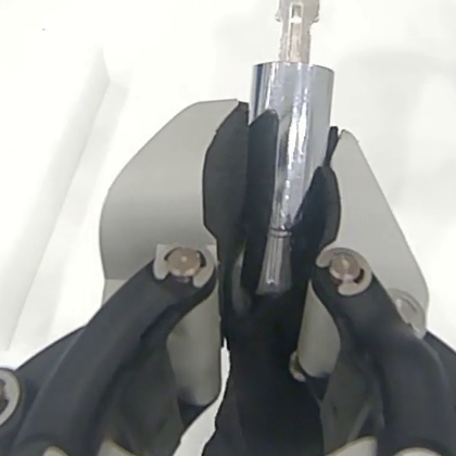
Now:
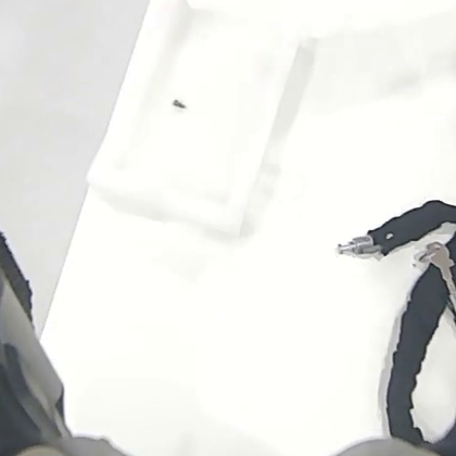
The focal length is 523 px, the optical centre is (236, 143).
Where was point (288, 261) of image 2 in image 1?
hidden
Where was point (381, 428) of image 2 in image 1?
out of view
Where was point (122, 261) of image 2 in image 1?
out of view
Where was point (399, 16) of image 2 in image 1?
[234, 37]
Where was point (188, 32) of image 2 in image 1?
out of view
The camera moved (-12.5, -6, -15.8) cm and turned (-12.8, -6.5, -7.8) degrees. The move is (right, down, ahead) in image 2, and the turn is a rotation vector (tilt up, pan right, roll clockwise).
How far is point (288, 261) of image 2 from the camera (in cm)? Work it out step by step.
Match in image 1: hidden, so can't triangulate
Depth ~ 52.4 cm
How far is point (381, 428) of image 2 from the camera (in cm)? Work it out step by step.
Match in image 1: out of view, so can't triangulate
Depth ~ 46.1 cm
